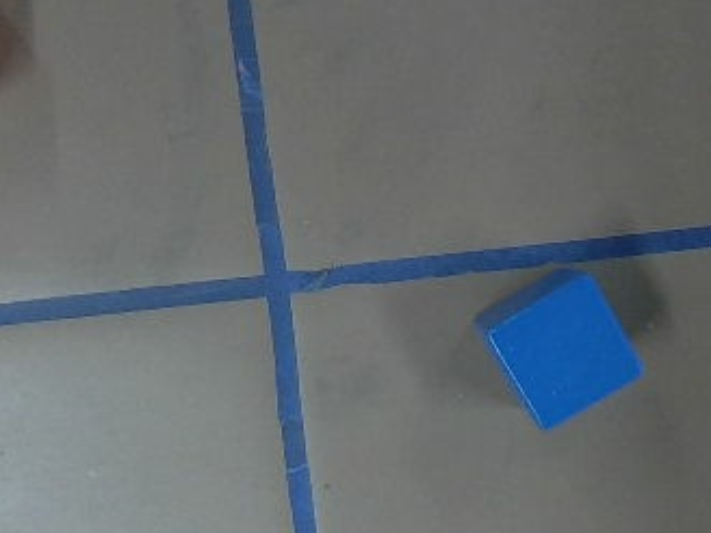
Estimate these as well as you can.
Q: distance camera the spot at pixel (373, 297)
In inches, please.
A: Close to 17.8 inches.
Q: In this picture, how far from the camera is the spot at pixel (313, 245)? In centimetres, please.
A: 45.1 centimetres from the camera.
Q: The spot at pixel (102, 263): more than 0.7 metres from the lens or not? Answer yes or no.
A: No.
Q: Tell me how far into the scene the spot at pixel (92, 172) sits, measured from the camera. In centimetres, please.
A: I'd say 44.9 centimetres.
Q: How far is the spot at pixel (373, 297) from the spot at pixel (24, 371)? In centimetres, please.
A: About 15.7 centimetres.
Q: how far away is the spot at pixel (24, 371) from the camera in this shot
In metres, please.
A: Approximately 0.452 metres.
